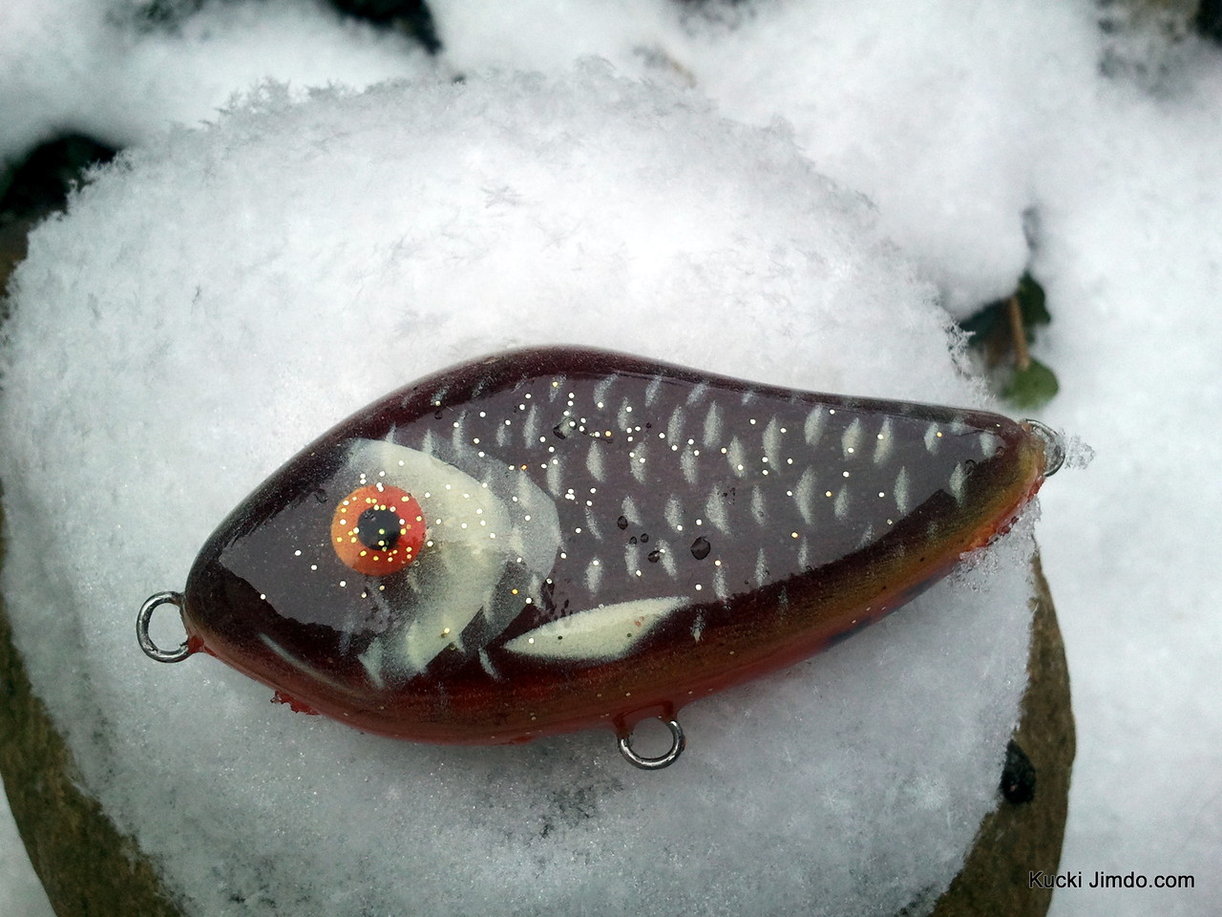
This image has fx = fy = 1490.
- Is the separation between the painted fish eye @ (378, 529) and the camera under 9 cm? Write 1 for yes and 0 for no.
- 0
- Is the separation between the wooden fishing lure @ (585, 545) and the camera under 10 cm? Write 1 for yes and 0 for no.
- 0
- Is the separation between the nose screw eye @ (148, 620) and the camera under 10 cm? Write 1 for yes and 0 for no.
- 0
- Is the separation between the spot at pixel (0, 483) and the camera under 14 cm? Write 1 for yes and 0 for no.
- 0
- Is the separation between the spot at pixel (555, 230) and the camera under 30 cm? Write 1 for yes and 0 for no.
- 1
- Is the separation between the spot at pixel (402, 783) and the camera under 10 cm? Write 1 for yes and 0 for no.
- 0
